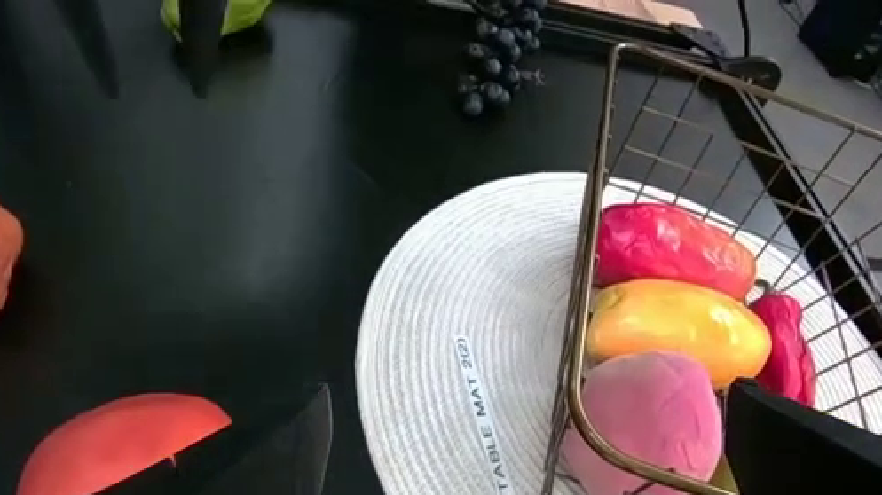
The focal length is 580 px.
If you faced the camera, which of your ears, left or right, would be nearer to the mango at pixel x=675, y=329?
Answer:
left
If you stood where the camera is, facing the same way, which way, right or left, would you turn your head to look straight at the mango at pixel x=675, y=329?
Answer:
right
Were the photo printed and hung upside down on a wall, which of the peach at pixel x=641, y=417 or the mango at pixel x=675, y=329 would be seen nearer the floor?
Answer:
the mango
